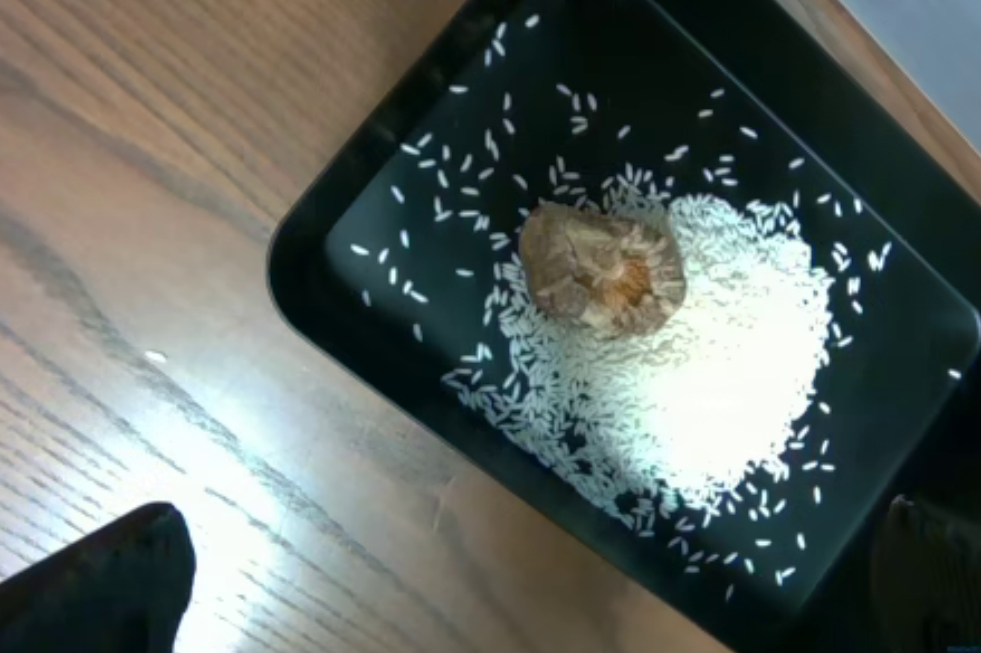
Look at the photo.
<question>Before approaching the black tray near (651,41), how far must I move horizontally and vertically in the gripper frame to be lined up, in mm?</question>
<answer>46 to the right; 31 up</answer>
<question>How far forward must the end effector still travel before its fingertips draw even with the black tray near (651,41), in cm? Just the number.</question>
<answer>22.4</answer>
